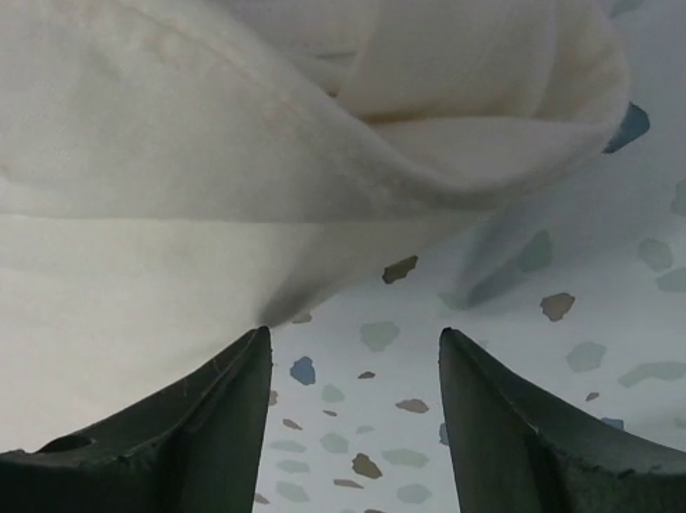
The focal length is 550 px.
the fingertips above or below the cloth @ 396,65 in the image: below
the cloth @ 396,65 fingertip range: 8 cm
